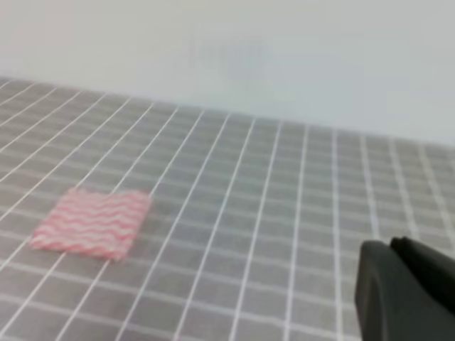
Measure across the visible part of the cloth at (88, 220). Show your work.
Actual size: about 10.7 cm
Edges: (49, 215), (139, 227)
Apparent size = sqrt((139 - 49)^2 + (227 - 215)^2) = 91 px
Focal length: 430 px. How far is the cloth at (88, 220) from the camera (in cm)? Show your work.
Depth = focal length * actual size / apparent size = 430 * 10.7 / 91 = 50.6 cm
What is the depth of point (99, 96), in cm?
76.7
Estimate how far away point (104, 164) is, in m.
0.602
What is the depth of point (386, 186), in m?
0.604
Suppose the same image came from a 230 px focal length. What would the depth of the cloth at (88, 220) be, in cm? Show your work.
Depth = focal length * actual size / apparent size = 230 * 10.7 / 91 = 27.0 cm
